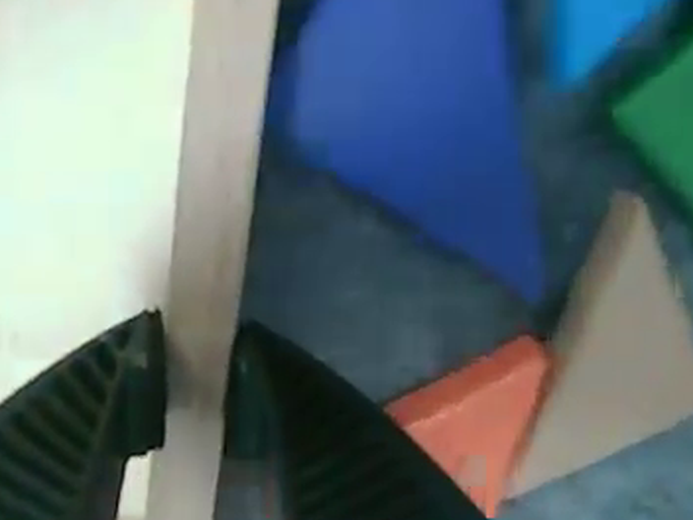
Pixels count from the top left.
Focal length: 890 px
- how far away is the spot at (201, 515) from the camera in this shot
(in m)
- 0.132 m
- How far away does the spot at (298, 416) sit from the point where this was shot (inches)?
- 4.2 in
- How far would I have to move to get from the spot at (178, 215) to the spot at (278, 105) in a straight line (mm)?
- 20 mm
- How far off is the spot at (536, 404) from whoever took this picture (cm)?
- 13.8 cm
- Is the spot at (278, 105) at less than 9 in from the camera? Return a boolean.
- true
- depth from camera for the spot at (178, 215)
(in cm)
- 11.6 cm
